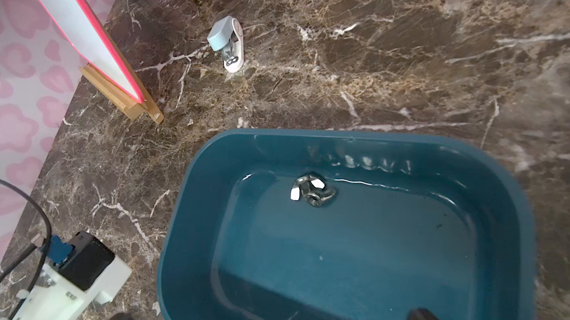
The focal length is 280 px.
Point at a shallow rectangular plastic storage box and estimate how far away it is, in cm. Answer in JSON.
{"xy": [291, 286], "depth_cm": 24.8}
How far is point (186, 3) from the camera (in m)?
0.484
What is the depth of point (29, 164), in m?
0.578
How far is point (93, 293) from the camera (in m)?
0.201
